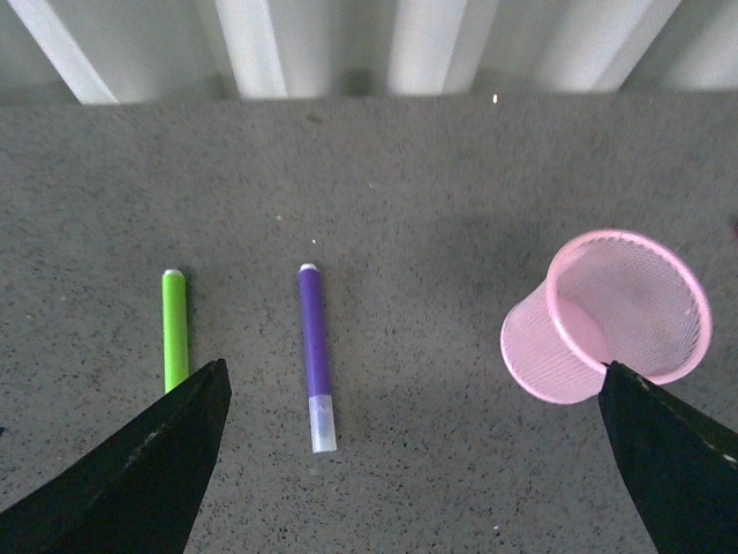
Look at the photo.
### When you look at this photo, can you tell me which of the two, the spot at column 560, row 53 or the spot at column 314, row 413, is positioned farther away from the camera that took it? Use a full sentence.
Checking the spot at column 560, row 53 against the spot at column 314, row 413, the farther from the camera turns out to be the spot at column 560, row 53.

### the camera and the spot at column 195, row 477 less than 4cm apart? Yes or no?
no

### Find the real distance, not the image one, between the spot at column 644, row 31 and the spot at column 195, row 477. Use a full sentence.
A string stretched from the spot at column 644, row 31 to the spot at column 195, row 477 would measure 47.9cm.

### Give an estimate of the distance between the spot at column 560, row 53 and the spot at column 659, row 323. Use a full sentence.
The straight-line distance between the spot at column 560, row 53 and the spot at column 659, row 323 is 29.3cm.

### How far does the spot at column 659, row 323 lie from the point of view of this shot? Use a full sentence.
The range from the camera to the spot at column 659, row 323 is 27.4cm.

### Need depth of the spot at column 42, row 477 from the camera. Use a full sentence.
In this image, the depth of the spot at column 42, row 477 is roughly 28.3cm.

### does the spot at column 39, row 144 exceed 60cm in distance from the camera
Yes or no?
no

